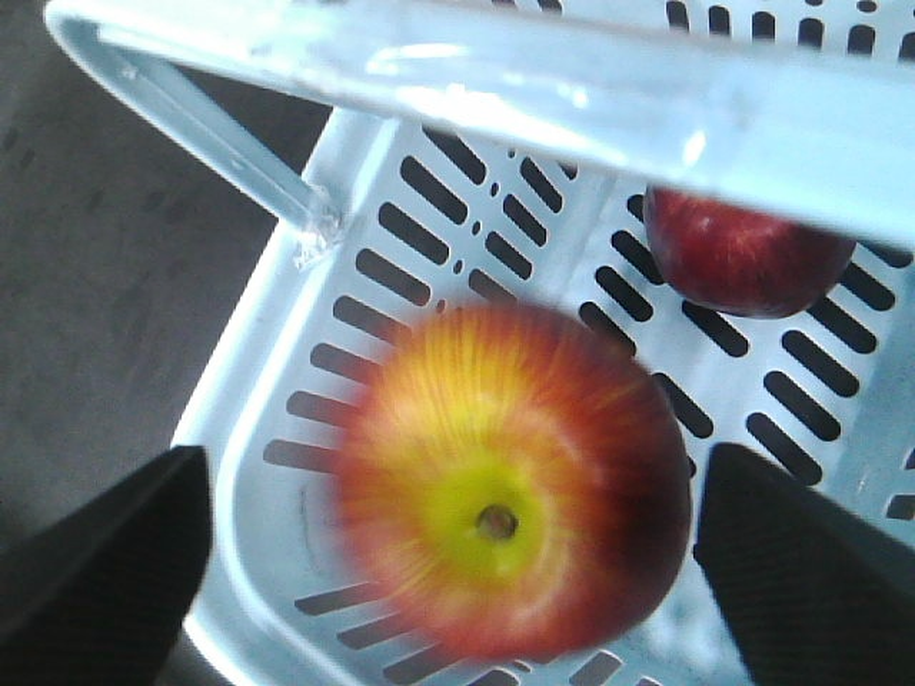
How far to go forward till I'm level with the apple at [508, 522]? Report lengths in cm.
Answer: 1.7 centimetres
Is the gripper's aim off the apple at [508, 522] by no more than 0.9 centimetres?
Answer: No
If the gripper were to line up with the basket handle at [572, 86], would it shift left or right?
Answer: Right
